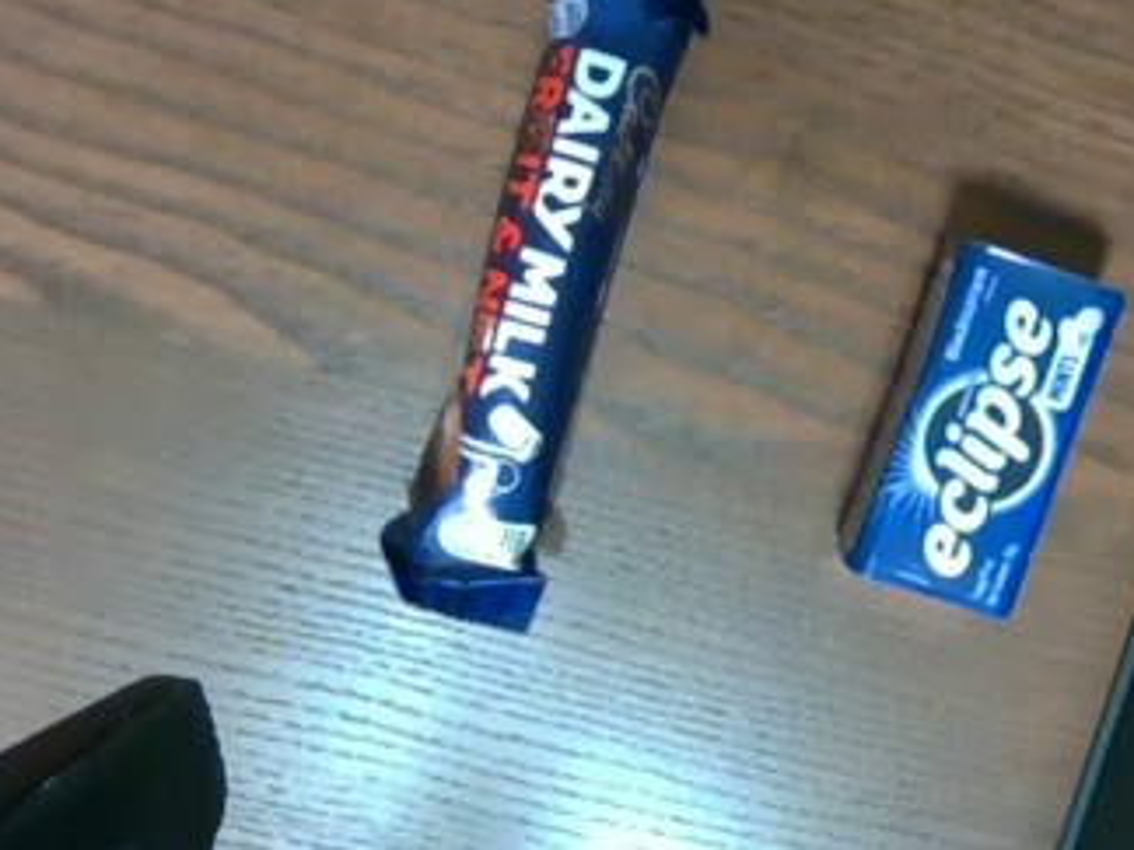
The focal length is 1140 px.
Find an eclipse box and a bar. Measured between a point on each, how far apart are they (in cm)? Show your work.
Eclipse box: pixel (985, 425), depth ≈ 24.4 cm
Bar: pixel (530, 271), depth ≈ 22.9 cm
Difference in the image plane ≈ 10.0 cm
Depth difference = 24.4 - 22.9 = 1.5 cm
Straight-line distance = √(difference in the image plane² + depth difference²) = √(10.0² + 1.5²) = 10.1 cm
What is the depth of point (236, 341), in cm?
25.3
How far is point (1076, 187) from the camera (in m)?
0.26
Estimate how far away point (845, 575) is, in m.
0.27
